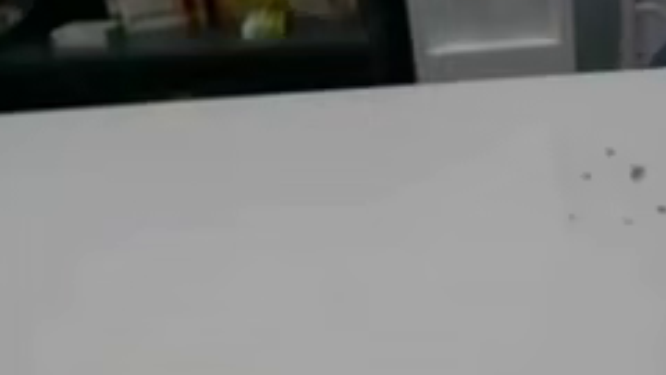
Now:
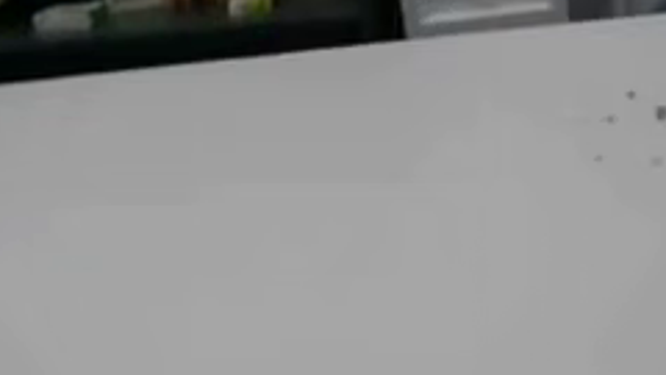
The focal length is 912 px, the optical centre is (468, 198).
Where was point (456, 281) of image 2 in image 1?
[432, 336]
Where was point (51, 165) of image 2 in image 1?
[54, 199]
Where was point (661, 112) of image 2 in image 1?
[643, 172]
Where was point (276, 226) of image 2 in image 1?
[264, 272]
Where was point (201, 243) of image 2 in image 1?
[192, 286]
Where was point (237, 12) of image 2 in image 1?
[250, 35]
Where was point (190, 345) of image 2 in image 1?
out of view
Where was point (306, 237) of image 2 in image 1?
[292, 285]
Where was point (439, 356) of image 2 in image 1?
out of view
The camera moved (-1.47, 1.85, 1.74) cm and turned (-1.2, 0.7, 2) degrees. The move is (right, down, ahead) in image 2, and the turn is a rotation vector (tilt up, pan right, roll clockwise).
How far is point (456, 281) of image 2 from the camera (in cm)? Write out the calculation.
In image 1: (432, 336)
Lens distortion: small
Without the rotation = (432, 336) rotated by (1.2, -0.7, -2) degrees = (425, 318)
Shift in y = 318 − 281 = 37 px
Pixels from centre = 318 − 198 = 120 px
Depth = (focal length × move down − pixels from centre × move ahead) ÷ shift = (912 × 1.85 − 120 × 1.74) ÷ 37 = (1687.2 − 208.8) ÷ 37 = 1478.4 ÷ 37 = 40.0 cm
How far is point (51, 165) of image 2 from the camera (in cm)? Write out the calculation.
In image 1: (54, 199)
Lens distortion: small
Without the rotation = (54, 199) rotated by (1.2, -0.7, -2) degrees = (40, 195)
Shift in y = 195 − 165 = 30 px
Pixels from centre = 195 − 198 = -3 px
Depth = (focal length × move down − pixels from centre × move ahead) ÷ shift = (912 × 1.85 − (-3) × 1.74) ÷ 30 = (1687.2 − (-5.22)) ÷ 30 = 1692.42 ÷ 30 = 56.4 cm
